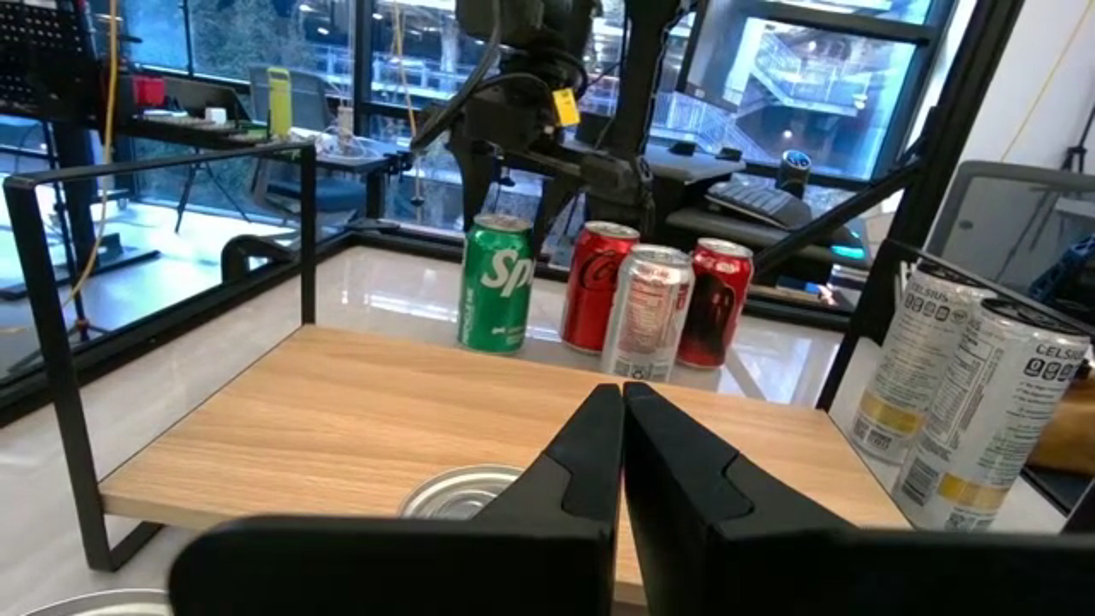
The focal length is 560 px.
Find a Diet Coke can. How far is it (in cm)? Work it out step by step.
Location: (656, 271)
Edge pixels: (612, 305), (683, 319)
Span in pixels = √((683 − 612)² + (319 − 305)²) = 72 px
True span ≈ 6.2 cm
Distance from the camera = focal length × true span / span in pixels = 560 × 6.2 / 72 = 48.2 cm
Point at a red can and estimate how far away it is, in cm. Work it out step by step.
Location: (606, 238)
Edge pixels: (573, 346), (613, 222)
Span in pixels = √((613 − 573)² + (346 − 222)²) = 130 px
True span ≈ 13.1 cm
Distance from the camera = focal length × true span / span in pixels = 560 × 13.1 / 130 = 56.4 cm
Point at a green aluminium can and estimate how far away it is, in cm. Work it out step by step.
Location: (497, 290)
Edge pixels: (461, 280), (531, 286)
Span in pixels = √((531 − 461)² + (286 − 280)²) = 70 px
True span ≈ 6.3 cm
Distance from the camera = focal length × true span / span in pixels = 560 × 6.3 / 70 = 50.4 cm
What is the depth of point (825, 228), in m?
0.78
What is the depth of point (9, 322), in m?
2.47
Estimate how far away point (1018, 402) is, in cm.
32.6
